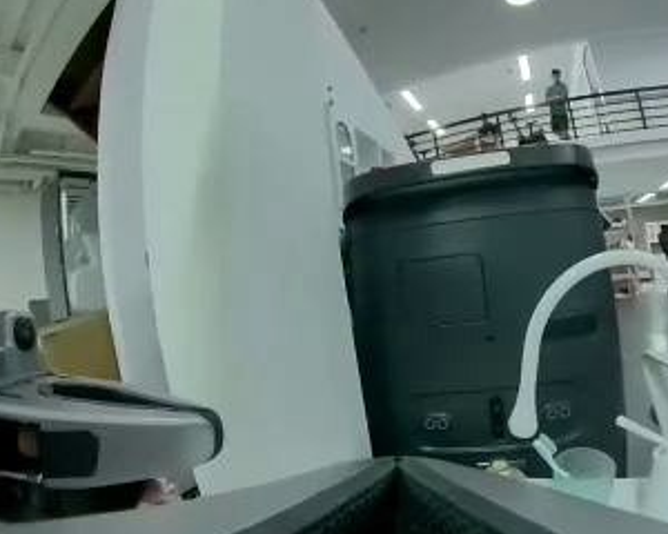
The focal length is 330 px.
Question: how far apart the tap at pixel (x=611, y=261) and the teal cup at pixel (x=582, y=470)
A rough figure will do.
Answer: 27 cm.

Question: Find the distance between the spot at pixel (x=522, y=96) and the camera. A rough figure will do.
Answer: 527 cm.

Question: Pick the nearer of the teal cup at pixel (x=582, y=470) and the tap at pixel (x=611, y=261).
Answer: The tap.

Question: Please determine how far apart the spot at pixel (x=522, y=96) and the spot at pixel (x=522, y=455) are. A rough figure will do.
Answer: 669 cm.

